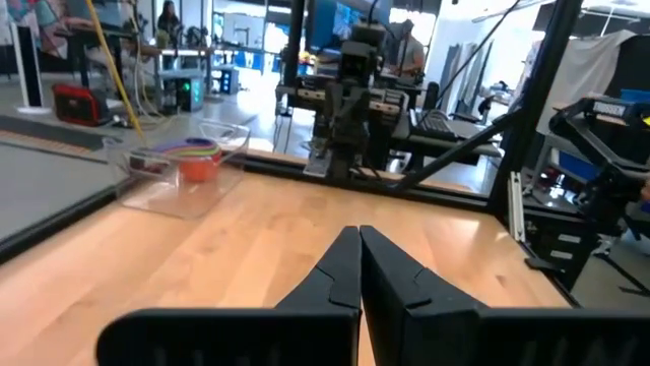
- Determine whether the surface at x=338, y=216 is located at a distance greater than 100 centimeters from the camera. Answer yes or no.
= No
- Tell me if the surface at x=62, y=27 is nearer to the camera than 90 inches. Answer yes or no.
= No
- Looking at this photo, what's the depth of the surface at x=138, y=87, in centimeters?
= 424.7
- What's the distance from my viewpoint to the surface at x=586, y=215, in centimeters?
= 76.7
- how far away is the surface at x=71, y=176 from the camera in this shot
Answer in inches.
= 96.8
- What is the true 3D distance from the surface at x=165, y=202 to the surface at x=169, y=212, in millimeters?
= 28
